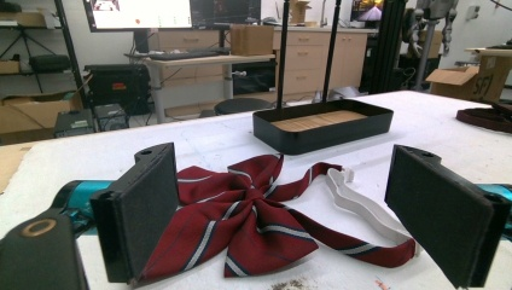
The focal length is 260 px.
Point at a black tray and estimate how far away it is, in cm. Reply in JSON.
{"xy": [294, 143], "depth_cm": 30.6}
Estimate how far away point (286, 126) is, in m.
0.381
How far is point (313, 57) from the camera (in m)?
2.970
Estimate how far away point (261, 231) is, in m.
0.183
